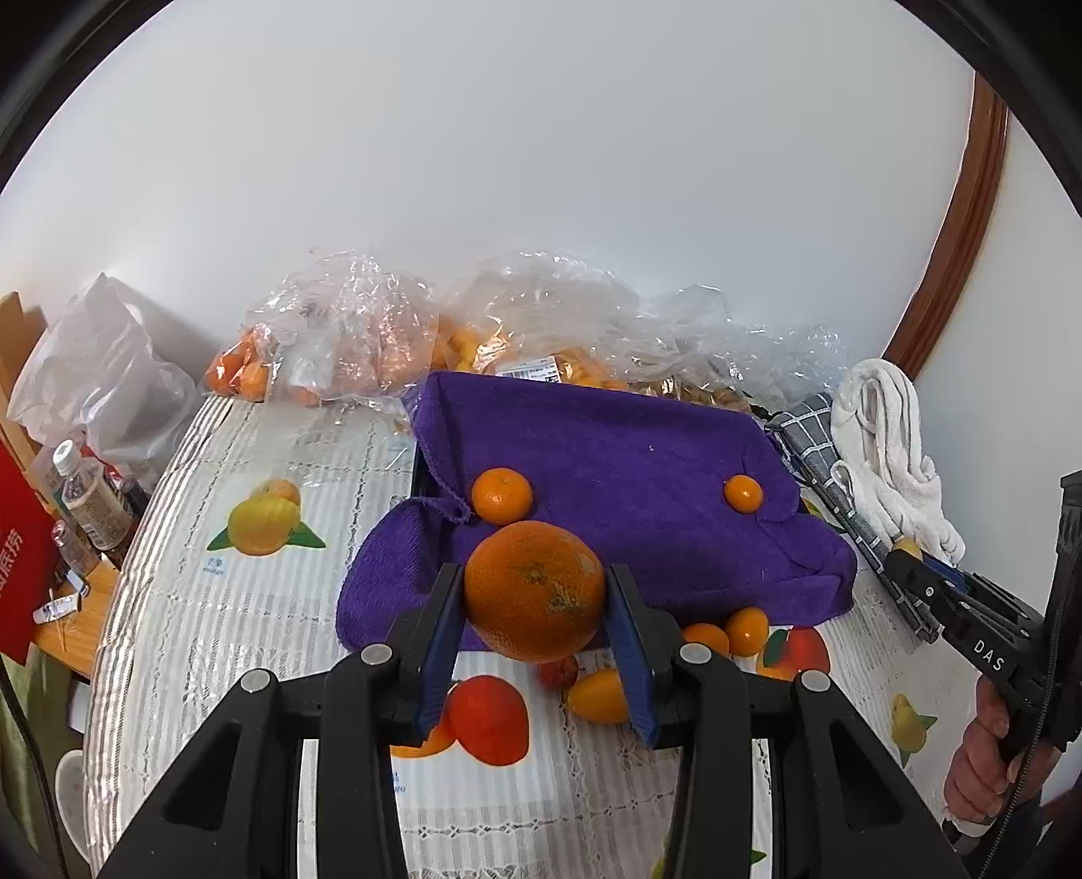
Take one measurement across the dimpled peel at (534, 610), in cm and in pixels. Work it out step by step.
Real size ≈ 4.0 cm
Opposite edges: (534, 520), (534, 663)
Size in pixels = 663 - 520 = 143 px
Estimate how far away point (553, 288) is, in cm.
36.6
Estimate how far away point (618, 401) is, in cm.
36.9
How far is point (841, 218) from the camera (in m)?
0.36
